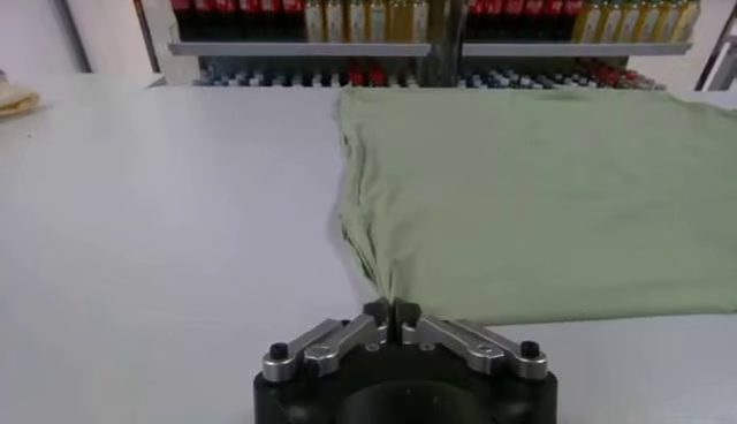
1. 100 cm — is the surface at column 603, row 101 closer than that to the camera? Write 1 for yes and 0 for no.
1
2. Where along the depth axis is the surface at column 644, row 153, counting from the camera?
I'd say 41.8 cm.
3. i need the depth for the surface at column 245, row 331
Depth: 21.6 cm.
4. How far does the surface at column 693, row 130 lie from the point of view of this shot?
About 48.1 cm.
